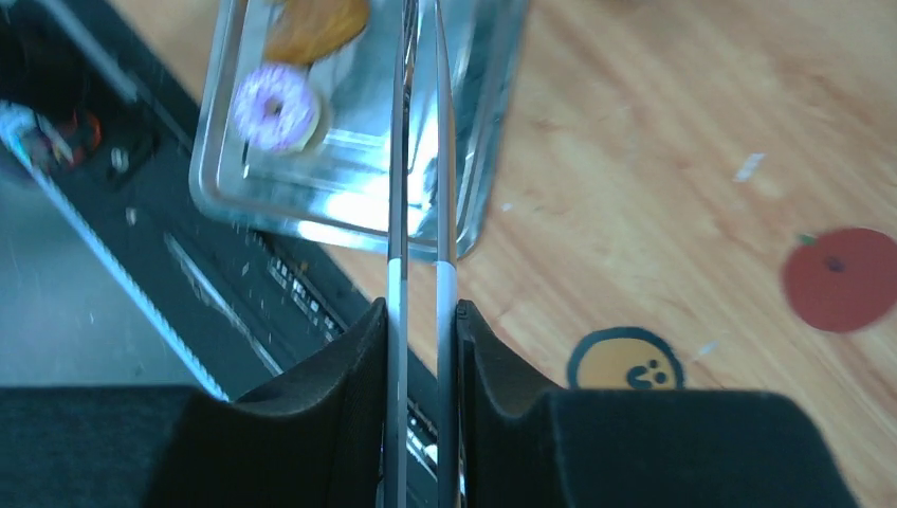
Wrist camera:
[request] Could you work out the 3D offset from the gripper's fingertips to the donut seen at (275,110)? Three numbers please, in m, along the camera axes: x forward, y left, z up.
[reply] (0.217, 0.130, 0.133)
